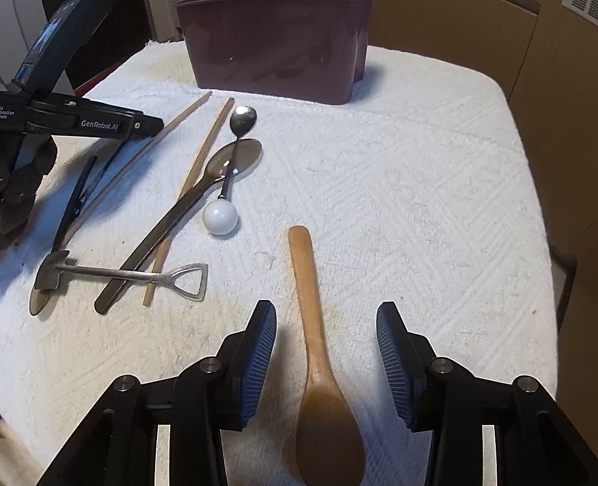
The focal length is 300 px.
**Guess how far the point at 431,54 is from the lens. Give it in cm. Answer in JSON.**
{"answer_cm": 58.0}

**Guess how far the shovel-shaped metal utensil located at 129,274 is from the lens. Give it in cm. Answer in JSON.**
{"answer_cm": 16.5}

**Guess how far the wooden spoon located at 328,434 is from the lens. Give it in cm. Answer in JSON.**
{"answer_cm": 11.3}

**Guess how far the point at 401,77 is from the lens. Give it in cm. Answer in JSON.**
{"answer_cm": 28.1}

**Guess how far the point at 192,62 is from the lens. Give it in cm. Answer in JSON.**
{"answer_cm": 26.6}

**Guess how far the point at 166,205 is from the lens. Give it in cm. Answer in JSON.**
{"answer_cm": 20.0}

